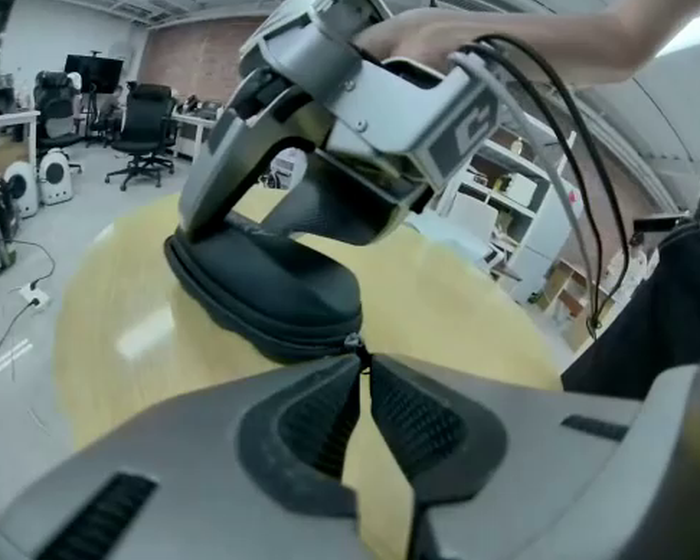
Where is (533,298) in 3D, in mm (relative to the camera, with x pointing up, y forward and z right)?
(-339, 2444, 2508)

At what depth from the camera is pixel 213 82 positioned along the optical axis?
2.208m

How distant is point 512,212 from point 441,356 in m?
2.640

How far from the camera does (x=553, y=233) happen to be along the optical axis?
1.766m

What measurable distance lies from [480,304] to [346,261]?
0.665 ft

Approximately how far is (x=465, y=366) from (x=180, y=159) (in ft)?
14.235

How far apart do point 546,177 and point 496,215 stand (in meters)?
0.735

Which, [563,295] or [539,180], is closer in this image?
[539,180]

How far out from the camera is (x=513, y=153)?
1.496 meters

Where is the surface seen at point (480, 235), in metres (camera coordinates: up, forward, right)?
(0.389, 1.778, 1.207)

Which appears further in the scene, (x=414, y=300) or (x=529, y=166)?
(x=529, y=166)

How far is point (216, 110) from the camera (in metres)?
2.185

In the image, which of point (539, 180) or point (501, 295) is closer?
point (501, 295)

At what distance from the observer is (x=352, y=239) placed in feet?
0.470

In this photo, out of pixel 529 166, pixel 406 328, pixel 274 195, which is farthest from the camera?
pixel 529 166

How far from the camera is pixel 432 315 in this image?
22.9 centimetres

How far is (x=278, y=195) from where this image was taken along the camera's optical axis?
427 mm

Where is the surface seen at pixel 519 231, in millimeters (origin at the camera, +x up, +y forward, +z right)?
(479, 1913, 1822)

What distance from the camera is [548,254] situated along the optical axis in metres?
1.877

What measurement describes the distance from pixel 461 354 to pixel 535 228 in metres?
2.457

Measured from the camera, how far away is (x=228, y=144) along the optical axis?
0.101 m

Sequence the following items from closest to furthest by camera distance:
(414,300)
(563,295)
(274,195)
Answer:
(414,300) → (274,195) → (563,295)

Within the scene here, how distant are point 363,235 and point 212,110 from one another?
365.0 centimetres
